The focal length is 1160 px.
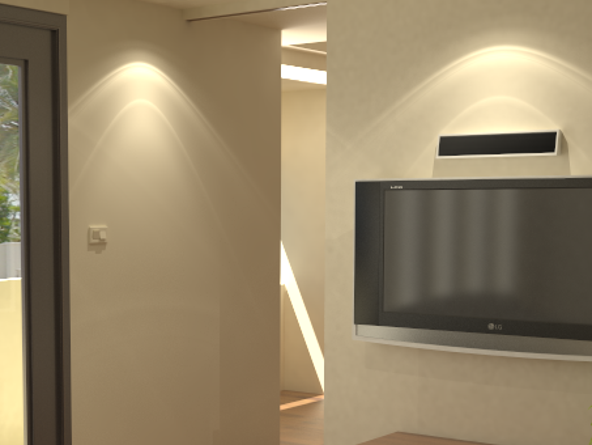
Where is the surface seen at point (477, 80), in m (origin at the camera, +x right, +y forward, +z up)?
(0.80, 5.31, 0.62)

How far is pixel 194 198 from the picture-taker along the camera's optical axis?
20.8ft

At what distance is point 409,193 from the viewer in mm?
5365

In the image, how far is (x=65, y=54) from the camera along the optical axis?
5.50 meters

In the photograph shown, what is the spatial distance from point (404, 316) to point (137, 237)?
4.81ft

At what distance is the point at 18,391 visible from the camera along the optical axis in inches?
209

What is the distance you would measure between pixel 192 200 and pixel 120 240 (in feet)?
2.03

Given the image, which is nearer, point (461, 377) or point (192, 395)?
point (461, 377)

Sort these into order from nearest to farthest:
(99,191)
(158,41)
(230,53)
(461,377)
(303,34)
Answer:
1. (461,377)
2. (99,191)
3. (158,41)
4. (230,53)
5. (303,34)

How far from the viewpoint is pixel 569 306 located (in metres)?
4.96

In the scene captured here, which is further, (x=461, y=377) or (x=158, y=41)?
(x=158, y=41)

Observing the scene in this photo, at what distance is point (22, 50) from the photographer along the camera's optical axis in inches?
208

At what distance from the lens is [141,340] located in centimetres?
597

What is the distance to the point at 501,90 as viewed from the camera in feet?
17.2

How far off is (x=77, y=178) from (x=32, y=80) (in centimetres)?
52

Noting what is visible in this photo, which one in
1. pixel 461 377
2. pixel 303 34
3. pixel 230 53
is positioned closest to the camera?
pixel 461 377

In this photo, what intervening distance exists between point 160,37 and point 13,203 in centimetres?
131

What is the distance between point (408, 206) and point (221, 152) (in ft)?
4.98

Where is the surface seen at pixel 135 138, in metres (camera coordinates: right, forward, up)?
(-0.82, 5.92, 0.43)

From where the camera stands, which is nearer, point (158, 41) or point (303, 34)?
point (158, 41)

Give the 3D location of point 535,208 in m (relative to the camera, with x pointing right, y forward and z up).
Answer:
(1.00, 5.04, 0.05)

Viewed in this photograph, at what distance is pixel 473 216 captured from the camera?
205 inches

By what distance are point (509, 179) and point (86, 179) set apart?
199cm
